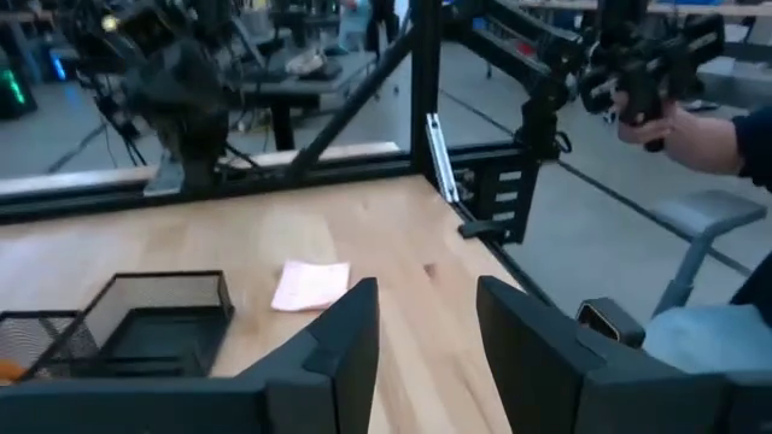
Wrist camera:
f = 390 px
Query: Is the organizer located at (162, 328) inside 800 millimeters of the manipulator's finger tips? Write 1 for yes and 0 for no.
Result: 1
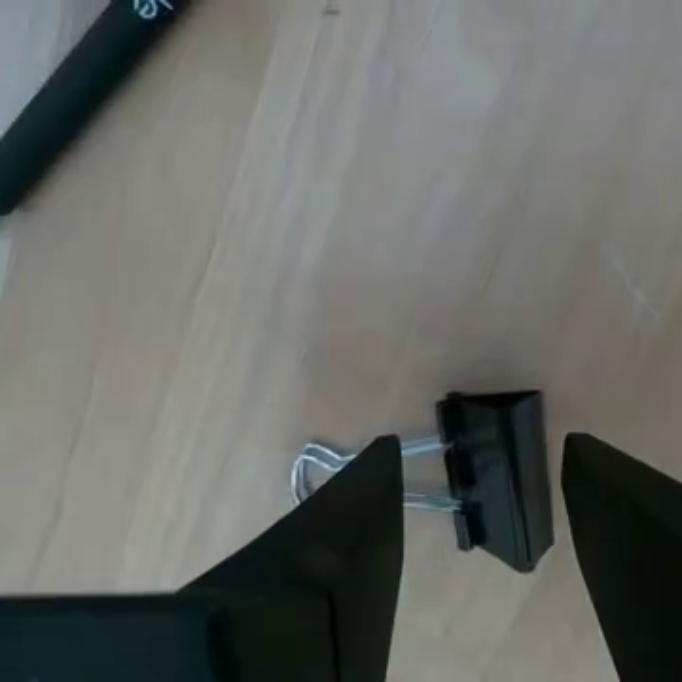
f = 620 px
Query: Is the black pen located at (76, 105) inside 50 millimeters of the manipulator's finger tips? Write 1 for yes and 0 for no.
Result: 0
